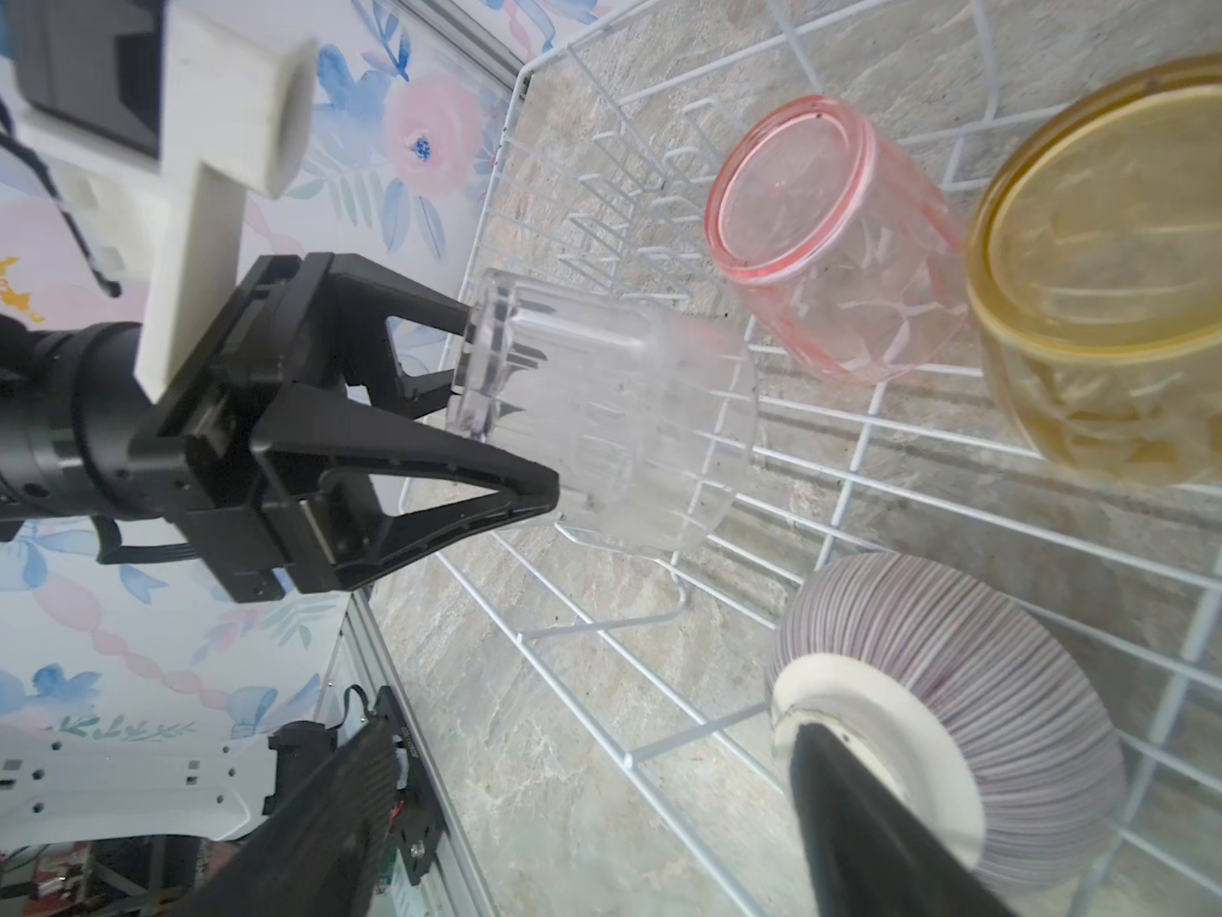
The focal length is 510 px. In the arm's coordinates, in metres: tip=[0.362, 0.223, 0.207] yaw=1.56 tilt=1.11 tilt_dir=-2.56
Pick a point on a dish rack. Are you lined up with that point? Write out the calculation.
Dish rack: at (1194, 590)
Where the gripper would land if lowered vertically: (846, 715)
Offset right in the image ≈ 0.086 m
Offset up in the image ≈ 0.035 m
Image right, in the arm's axes = (cos(yaw), sin(yaw)) = (cos(1.56), sin(1.56)) = (0.011, 1.000)
Image up, in the arm's axes = (-sin(yaw), cos(yaw)) = (-1.000, 0.011)
Move = offset right × image right + offset up × image up = 0.086 × (0.011, 1.000) + 0.035 × (-1.000, 0.011) = (-0.034, 0.086) m
Goal = tip + move = (0.362, 0.223) + (-0.034, 0.086) = (0.328, 0.309) m
Distance to move = √((-0.034)² + 0.086²) = 0.092 m
Lined up (within 0.02 m)? 0.092 ≥ 0.02, so no
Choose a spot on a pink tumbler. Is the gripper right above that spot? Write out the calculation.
Pink tumbler: at (832, 231)
Where the gripper would land if lowered vertically: (846, 715)
Offset right in the image ≈ 0.036 m (measured in the arm's xy plane; from this camera angle, the point appears left of the landing spot)
Offset up in the image ≈ 0.138 m
Image right, in the arm's axes = (cos(yaw), sin(yaw)) = (cos(1.56), sin(1.56)) = (0.011, 1.000)
Image up, in the arm's axes = (-sin(yaw), cos(yaw)) = (-1.000, 0.011)
Move = offset right × image right + offset up × image up = 0.036 × (0.011, 1.000) + 0.138 × (-1.000, 0.011) = (-0.138, 0.038) m
Goal = tip + move = (0.362, 0.223) + (-0.138, 0.038) = (0.224, 0.261) m
Distance to move = √((-0.138)² + 0.038²) = 0.143 m
Lined up (within 0.02 m)? 0.143 ≥ 0.02, so no
